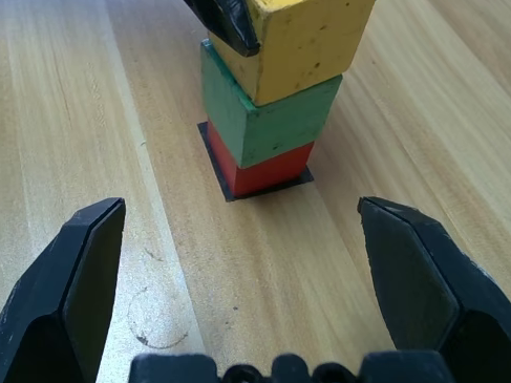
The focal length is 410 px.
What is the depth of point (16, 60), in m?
0.257
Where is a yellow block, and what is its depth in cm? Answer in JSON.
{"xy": [301, 12], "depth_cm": 12.4}
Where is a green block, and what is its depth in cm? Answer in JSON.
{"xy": [262, 119], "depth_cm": 16.1}
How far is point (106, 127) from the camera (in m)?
0.233
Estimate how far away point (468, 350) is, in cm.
7.6
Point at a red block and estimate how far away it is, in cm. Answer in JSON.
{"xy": [259, 168], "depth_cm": 19.7}
